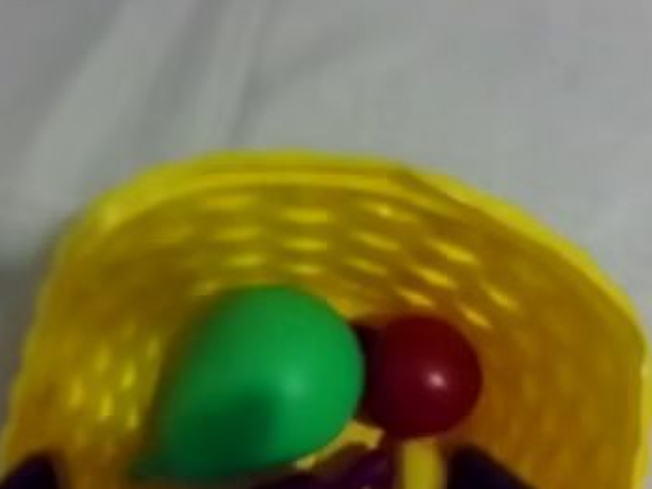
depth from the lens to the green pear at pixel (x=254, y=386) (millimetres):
261
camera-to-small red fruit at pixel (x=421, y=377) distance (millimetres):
280
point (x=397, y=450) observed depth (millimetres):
292
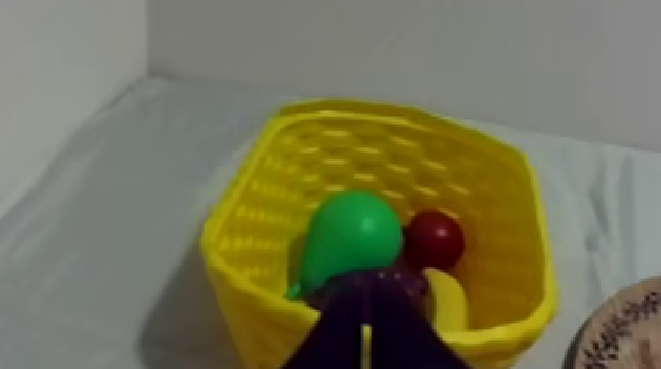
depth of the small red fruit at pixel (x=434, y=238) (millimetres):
438
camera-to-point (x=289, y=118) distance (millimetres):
433
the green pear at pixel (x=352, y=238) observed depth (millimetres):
410
